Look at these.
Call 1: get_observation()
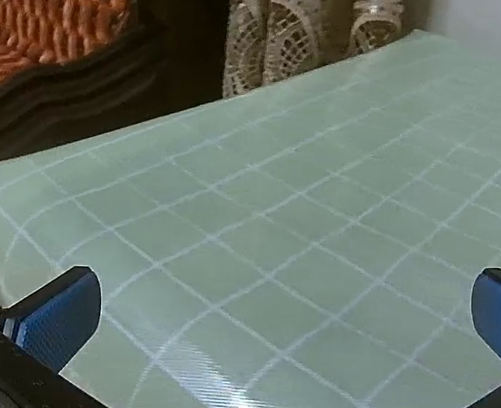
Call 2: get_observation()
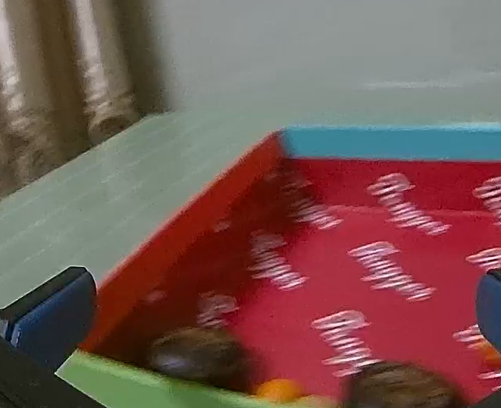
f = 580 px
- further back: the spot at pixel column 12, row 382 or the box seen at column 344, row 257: box seen at column 344, row 257
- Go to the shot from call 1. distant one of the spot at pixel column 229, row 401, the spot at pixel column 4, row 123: spot at pixel column 4, row 123
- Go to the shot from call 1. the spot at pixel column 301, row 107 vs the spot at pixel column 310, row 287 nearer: spot at pixel column 310, row 287
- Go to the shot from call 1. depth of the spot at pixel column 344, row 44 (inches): 27
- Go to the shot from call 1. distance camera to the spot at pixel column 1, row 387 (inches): 3
